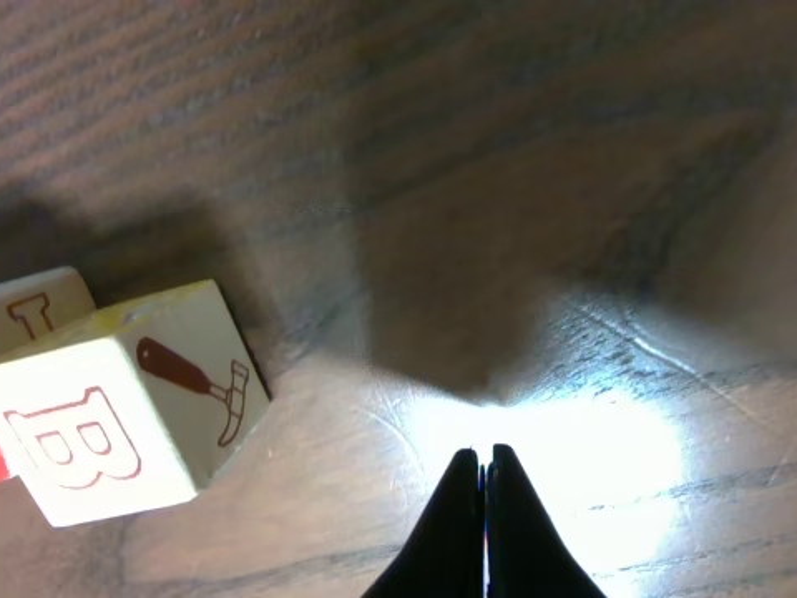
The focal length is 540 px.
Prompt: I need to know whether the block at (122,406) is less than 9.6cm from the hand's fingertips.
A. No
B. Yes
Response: B

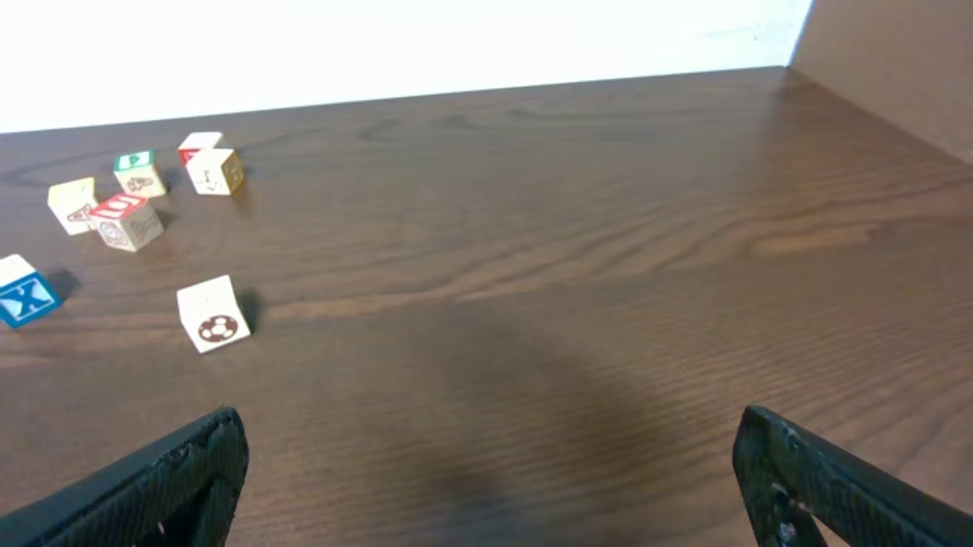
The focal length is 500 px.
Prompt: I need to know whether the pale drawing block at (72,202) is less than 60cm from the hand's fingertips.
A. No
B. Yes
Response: B

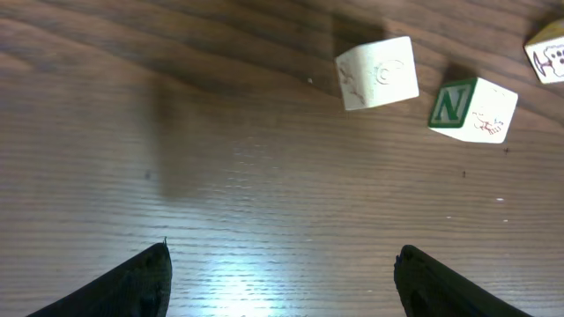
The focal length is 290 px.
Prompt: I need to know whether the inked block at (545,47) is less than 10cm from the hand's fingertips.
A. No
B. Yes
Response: A

